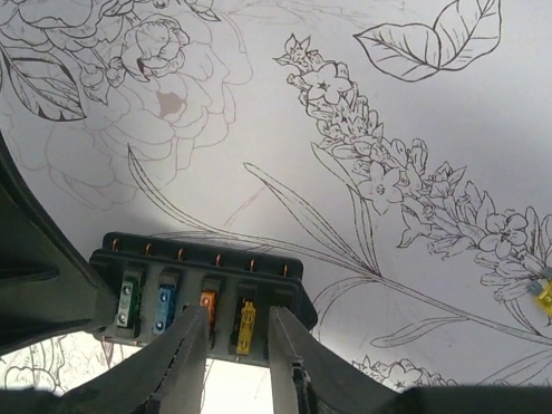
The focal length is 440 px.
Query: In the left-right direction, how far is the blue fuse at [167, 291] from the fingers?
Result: 2.6 centimetres left.
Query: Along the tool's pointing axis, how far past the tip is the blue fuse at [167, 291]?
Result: 2.7 centimetres.
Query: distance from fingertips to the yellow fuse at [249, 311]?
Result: 3.6 centimetres.
